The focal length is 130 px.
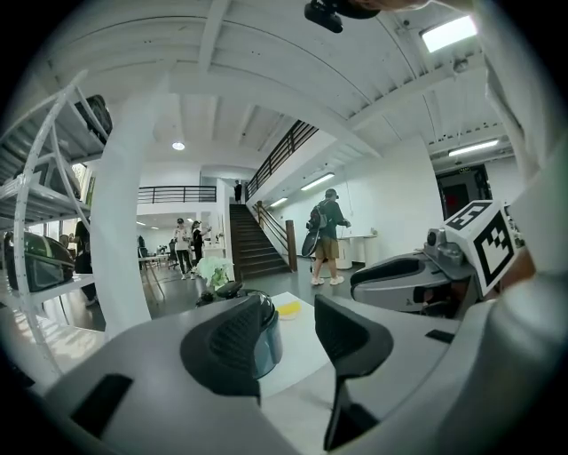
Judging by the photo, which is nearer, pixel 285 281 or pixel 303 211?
pixel 285 281

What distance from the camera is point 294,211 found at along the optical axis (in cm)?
531.3

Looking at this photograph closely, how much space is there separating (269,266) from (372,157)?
3583 millimetres

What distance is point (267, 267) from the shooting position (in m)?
3.246

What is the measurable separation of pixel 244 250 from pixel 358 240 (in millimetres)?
3007

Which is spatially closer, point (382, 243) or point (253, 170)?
point (382, 243)

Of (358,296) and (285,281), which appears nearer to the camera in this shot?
(358,296)

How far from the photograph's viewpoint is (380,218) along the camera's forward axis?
2.589 m

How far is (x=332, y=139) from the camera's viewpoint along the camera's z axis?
1.944 m

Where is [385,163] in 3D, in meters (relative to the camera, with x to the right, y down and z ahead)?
(2.134, -1.424, 2.345)

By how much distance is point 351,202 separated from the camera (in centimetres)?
316.8

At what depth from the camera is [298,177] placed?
3.526 m

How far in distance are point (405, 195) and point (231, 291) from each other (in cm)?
316.4

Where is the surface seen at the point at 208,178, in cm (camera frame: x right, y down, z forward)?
(-446.6, -294.0, 673.0)

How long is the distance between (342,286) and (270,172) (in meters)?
3.924

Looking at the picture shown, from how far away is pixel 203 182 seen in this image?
21.524 ft

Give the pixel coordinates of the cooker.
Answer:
(269, 342)

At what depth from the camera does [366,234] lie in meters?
2.895
